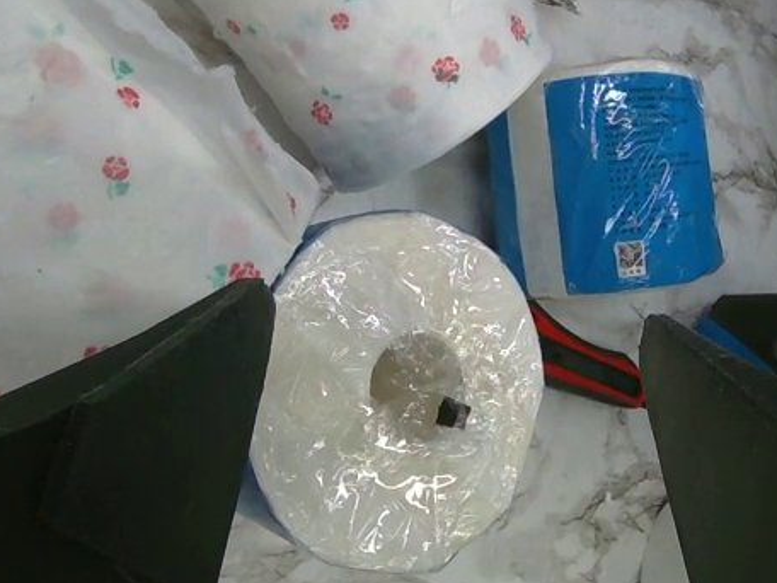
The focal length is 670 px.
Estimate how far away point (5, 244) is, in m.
0.140
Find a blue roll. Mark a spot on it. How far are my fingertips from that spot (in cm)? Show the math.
Where the fingertips would meet: at (447, 331), depth ≈ 14.9 cm
Blue roll: at (602, 188), depth ≈ 29.3 cm
Ahead = object depth − fingertip depth = 29.3 − 14.9 = 14.4 cm
Right of the fingertips ≈ 6.2 cm
Down from the fingertips ≈ -4.4 cm
Distance = √(ahead² + right² + down²) = √(14.4² + 6.2² + (-4.4)²) = 16.3 cm
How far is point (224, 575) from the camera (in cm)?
26.5
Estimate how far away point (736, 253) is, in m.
0.545
